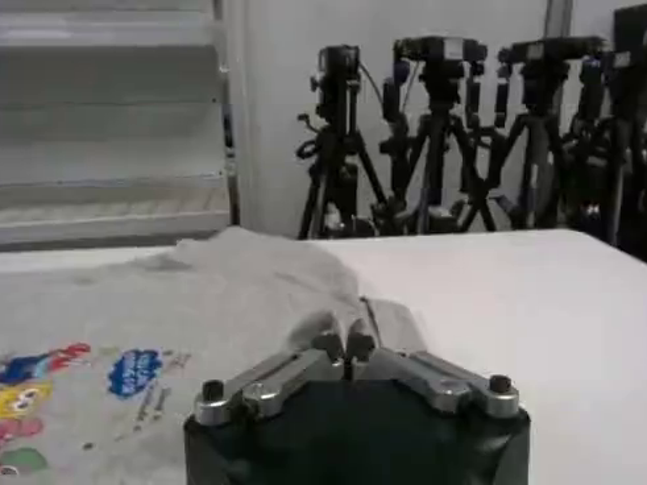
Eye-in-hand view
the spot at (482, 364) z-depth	30.9 cm
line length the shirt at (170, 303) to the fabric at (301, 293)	12.3 cm
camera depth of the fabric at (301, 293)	41.8 cm
